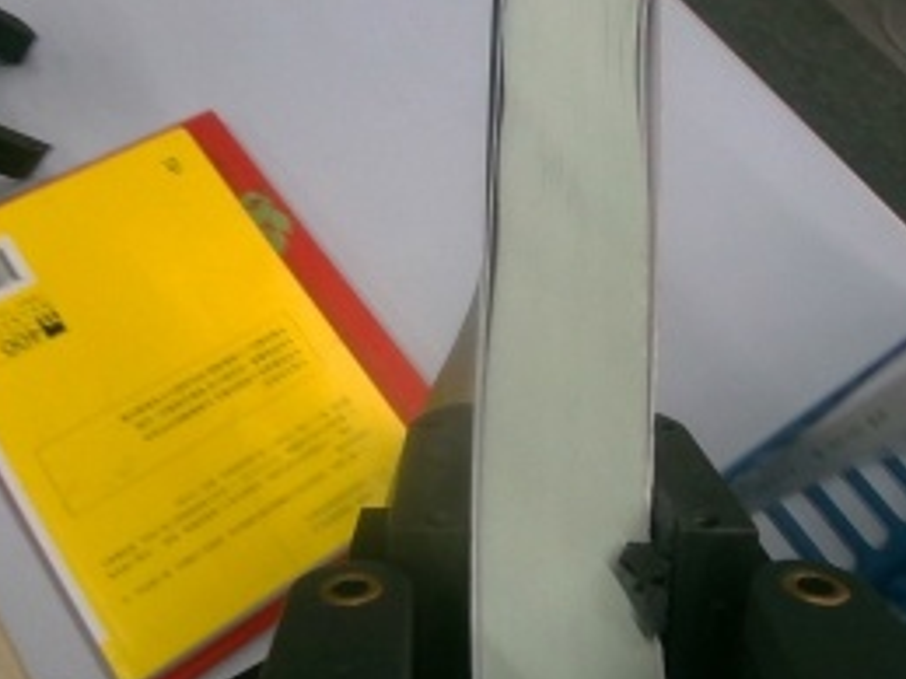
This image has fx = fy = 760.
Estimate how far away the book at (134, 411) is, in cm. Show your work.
Actual span ≈ 16.9 cm
Edge pixels: (7, 486), (349, 288)
Apparent span = √((349 - 7)² + (486 - 288)²) = 395 px
Distance = focal length · actual span / apparent span = 760 · 16.9 / 395 = 32.5 cm
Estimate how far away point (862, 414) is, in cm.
24.9
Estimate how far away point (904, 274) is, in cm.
43.3
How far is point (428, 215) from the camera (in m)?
0.406
